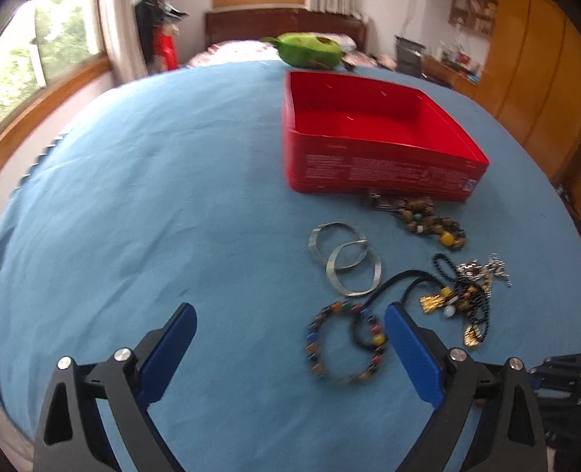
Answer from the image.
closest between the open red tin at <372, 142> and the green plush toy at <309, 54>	The open red tin
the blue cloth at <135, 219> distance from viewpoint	9 inches
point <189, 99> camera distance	16 inches
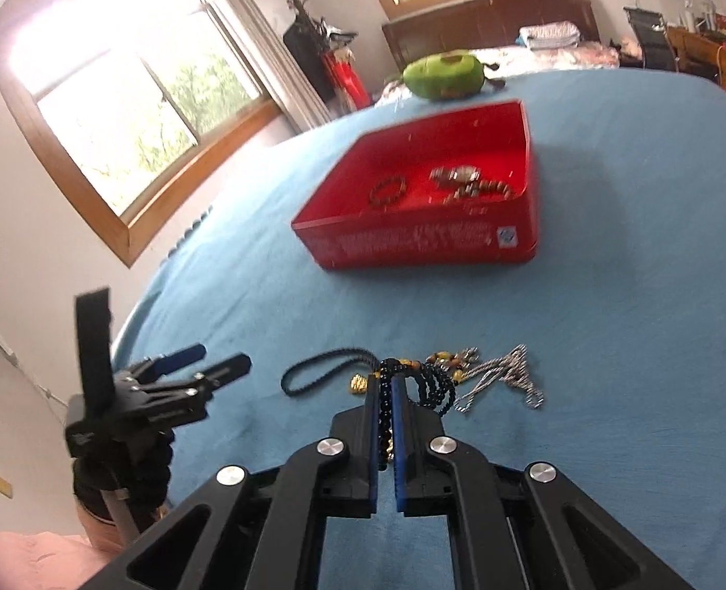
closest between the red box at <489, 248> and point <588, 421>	Point <588, 421>
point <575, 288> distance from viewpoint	9 inches
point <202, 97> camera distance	62 inches
